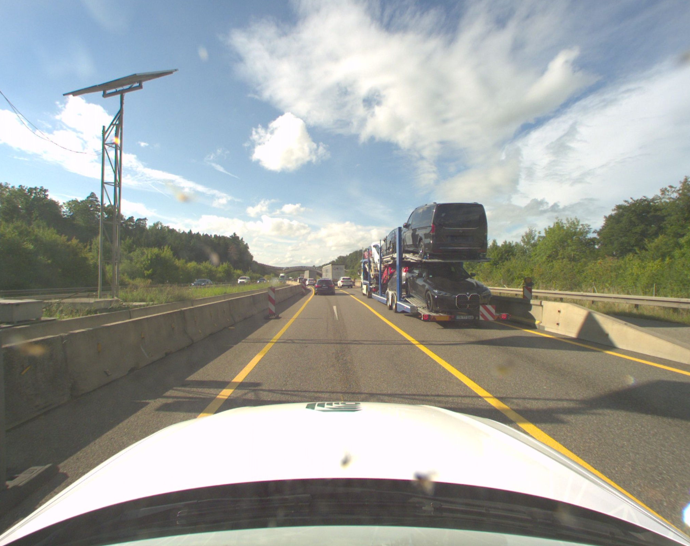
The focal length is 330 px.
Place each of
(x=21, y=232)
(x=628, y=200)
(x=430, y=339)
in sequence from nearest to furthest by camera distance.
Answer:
(x=430, y=339) < (x=21, y=232) < (x=628, y=200)

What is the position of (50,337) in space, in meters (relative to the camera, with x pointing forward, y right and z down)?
(5.44, -5.06, 1.09)

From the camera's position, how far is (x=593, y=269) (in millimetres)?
31546

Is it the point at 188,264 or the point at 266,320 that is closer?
the point at 266,320

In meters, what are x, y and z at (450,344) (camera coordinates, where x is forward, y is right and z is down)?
(7.57, 2.34, 1.58)

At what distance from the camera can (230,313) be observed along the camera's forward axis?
11157 mm

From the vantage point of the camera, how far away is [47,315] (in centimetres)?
569

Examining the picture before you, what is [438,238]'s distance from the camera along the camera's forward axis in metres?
10.2

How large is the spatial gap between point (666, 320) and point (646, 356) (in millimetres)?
6885

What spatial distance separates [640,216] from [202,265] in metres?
93.6

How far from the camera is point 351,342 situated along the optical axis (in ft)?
25.7

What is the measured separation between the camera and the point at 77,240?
108 ft

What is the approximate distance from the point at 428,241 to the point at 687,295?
18695mm

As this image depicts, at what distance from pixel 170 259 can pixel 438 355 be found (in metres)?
54.1

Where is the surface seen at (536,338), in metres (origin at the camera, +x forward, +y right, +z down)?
(8.36, 4.65, 1.57)

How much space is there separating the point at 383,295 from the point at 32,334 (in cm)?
1417

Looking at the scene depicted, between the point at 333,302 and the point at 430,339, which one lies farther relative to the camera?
the point at 333,302

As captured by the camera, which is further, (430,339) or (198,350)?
(430,339)

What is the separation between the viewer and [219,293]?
1494 centimetres

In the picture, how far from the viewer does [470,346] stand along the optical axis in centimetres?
736

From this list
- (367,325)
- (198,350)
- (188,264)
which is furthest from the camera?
(188,264)

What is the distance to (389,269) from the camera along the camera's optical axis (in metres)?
17.8

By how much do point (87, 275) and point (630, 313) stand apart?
1712 inches
